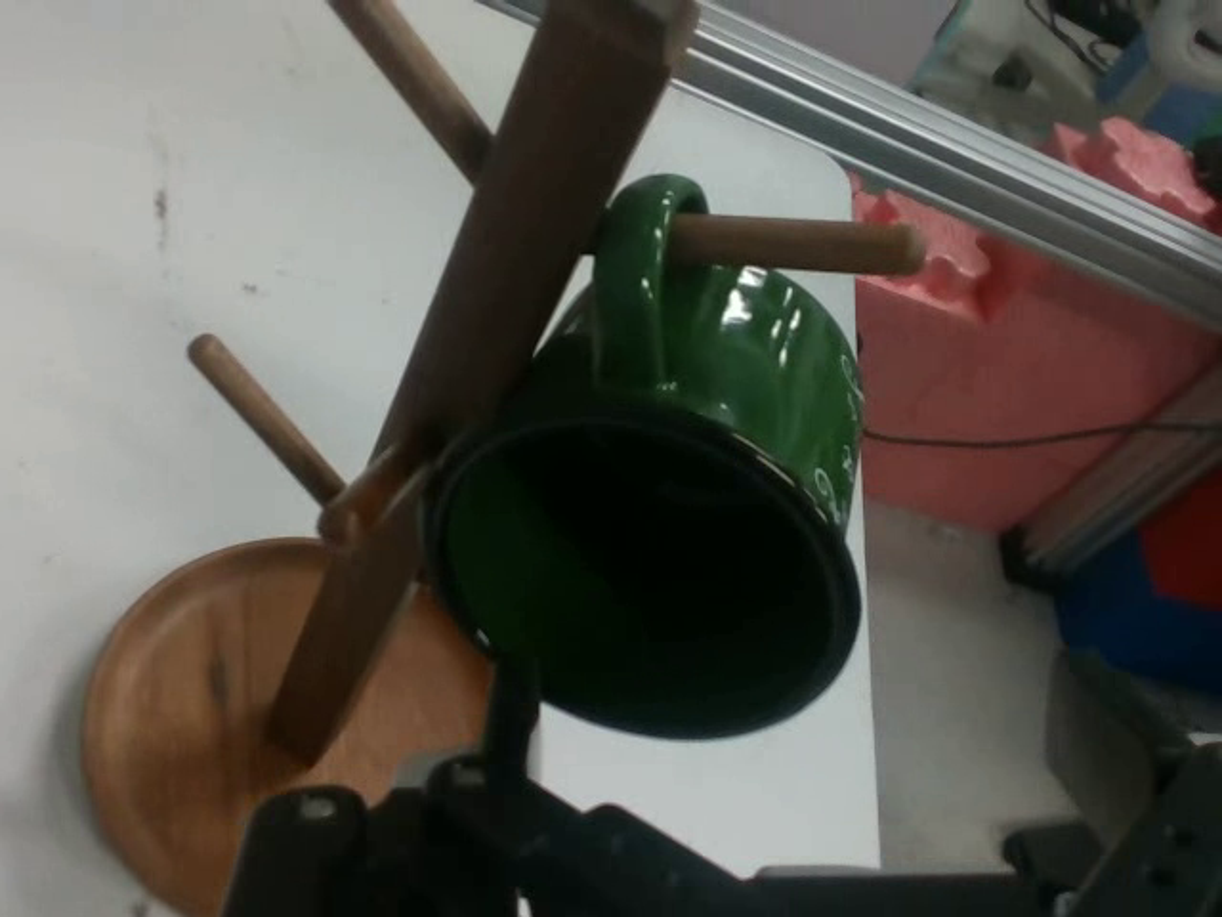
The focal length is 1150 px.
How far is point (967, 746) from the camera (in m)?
1.287
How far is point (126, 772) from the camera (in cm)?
39.1
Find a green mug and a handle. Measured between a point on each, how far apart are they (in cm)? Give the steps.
Green mug: pixel (634, 535), depth ~ 29.1 cm
Handle: pixel (634, 234), depth ~ 20.9 cm
Offset in the image plane ~ 6.0 cm
Depth offset = 29.1 - 20.9 = 8.2 cm
Distance = sqrt(offset in the image plane**2 + depth offset**2) = sqrt(6.0**2 + 8.2**2) = 10.2 cm
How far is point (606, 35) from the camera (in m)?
0.186
